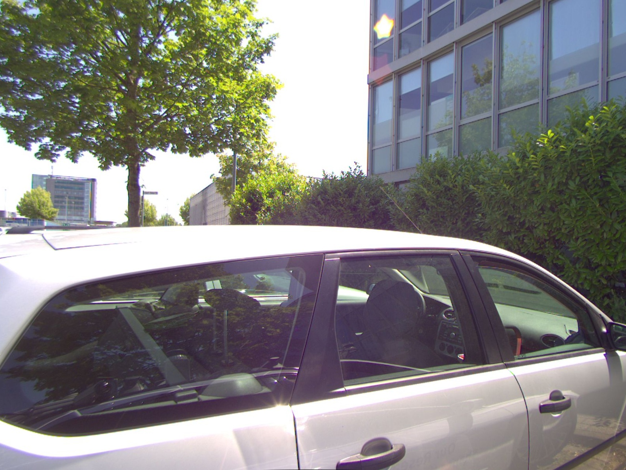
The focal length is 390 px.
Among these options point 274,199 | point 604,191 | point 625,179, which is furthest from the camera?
point 274,199

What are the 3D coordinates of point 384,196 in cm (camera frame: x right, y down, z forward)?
(173, -89, 936)

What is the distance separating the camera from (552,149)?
4923mm

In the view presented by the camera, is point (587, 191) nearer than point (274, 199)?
Yes

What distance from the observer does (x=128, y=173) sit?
8947mm

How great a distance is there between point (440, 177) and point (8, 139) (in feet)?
31.4

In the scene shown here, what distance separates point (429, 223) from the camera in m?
7.22

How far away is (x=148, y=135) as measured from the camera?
8.35m

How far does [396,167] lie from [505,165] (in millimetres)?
7165

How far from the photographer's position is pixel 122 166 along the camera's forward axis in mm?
8970

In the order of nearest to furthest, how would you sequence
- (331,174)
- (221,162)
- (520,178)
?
(520,178)
(331,174)
(221,162)

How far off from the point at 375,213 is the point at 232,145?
3.83 m

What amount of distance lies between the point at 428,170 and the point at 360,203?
162 centimetres

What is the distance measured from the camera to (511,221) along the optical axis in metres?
5.55

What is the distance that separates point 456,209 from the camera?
696cm

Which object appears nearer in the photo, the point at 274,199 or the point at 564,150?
the point at 564,150

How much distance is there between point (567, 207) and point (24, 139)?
429 inches

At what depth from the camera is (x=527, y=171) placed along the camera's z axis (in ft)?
16.8

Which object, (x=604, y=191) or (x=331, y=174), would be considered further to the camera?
(x=331, y=174)

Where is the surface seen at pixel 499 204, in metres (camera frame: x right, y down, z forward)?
(2.69, -0.42, 5.57)

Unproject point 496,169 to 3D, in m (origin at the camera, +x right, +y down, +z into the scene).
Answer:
(2.67, -0.92, 5.61)

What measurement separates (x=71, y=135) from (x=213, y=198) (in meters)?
44.5

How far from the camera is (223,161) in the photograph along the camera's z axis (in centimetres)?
1983
